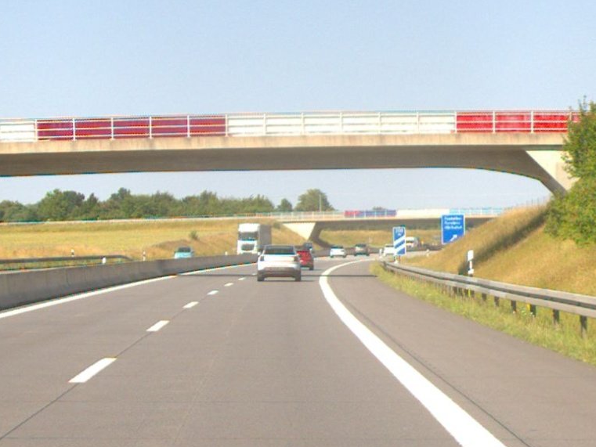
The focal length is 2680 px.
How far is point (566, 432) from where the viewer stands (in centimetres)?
2111

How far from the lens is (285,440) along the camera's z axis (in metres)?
20.0

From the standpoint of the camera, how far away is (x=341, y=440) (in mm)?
20057

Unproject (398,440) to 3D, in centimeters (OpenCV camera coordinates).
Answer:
(75, 161, 2006)

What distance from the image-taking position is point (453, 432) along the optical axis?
2108 centimetres

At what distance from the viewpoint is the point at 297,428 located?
70.7ft

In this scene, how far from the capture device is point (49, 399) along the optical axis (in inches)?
994

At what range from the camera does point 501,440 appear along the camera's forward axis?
67.0ft

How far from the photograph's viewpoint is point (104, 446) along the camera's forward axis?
19.5m

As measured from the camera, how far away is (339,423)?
2213 cm
